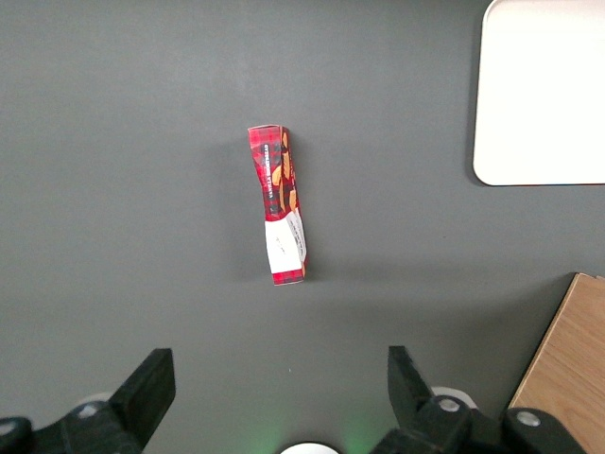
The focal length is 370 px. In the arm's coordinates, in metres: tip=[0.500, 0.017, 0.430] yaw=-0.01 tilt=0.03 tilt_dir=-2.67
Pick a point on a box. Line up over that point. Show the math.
Box: at (281, 204)
Spot straight below the gripper: (303, 216)
Offset right in the picture ~ -0.027 m
Offset up in the picture ~ 0.029 m
Picture right, in the arm's axes = (cos(yaw), sin(yaw)) = (cos(-0.01), sin(-0.01)) = (1.000, -0.010)
Picture up, in the arm's axes = (-sin(yaw), cos(yaw)) = (0.010, 1.000)
Move = offset right * picture right + offset up * picture up = -0.027 * (1.000, -0.010) + 0.029 * (0.010, 1.000) = (-0.027, 0.029) m
Target = tip + move = (0.500, 0.017) + (-0.027, 0.029) = (0.473, 0.046) m
Distance to move = sqrt((-0.027)**2 + 0.029**2) = 0.040 m
Already lined up (within 0.02 m)? 0.040 >= 0.02, so no
